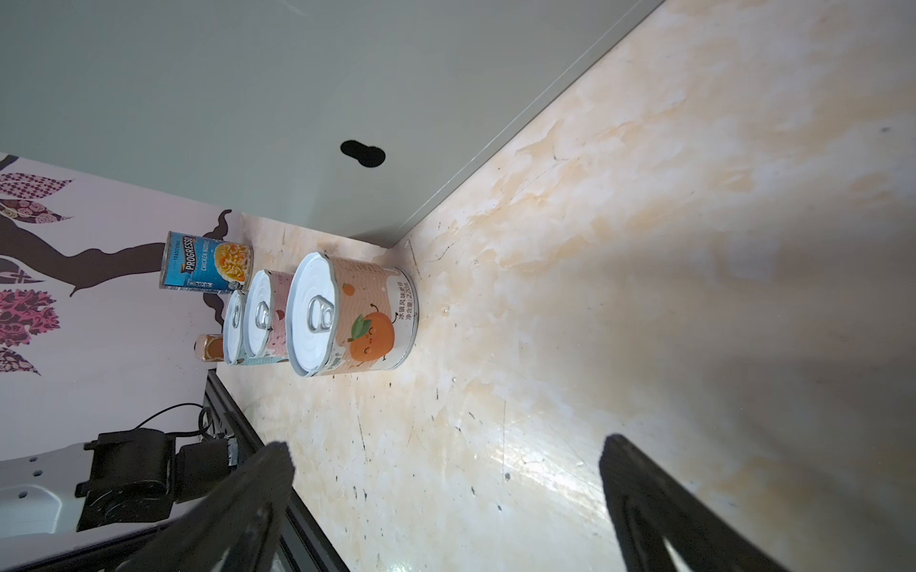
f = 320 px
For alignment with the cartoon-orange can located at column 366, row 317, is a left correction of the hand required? yes
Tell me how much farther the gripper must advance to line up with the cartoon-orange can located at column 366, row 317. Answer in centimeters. Still 10 cm.
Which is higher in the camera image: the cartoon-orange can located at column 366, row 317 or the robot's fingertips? The cartoon-orange can located at column 366, row 317 is higher in the camera image.
